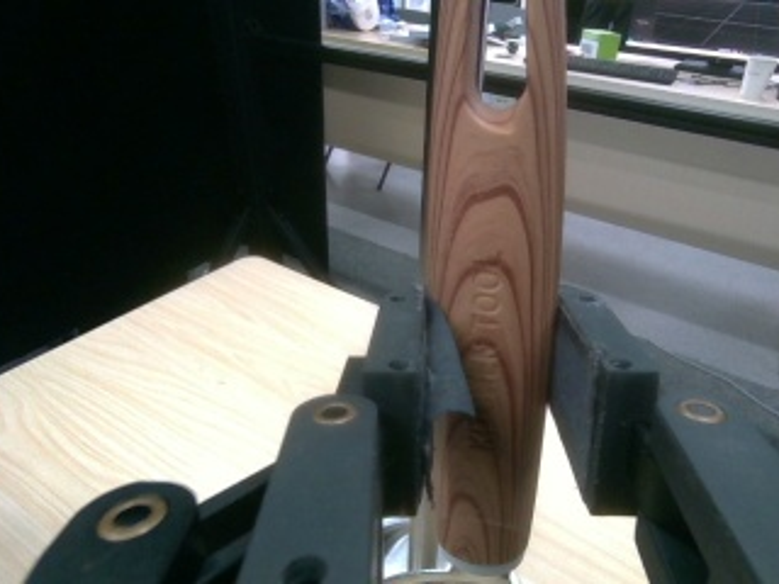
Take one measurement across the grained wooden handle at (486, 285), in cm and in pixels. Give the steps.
Real size ≈ 2.3 cm
Opposite edges: (427, 285), (556, 285)
Size in pixels = 556 - 427 = 129 px
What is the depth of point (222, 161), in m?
1.400
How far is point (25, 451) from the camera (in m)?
0.448
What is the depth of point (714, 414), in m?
0.070
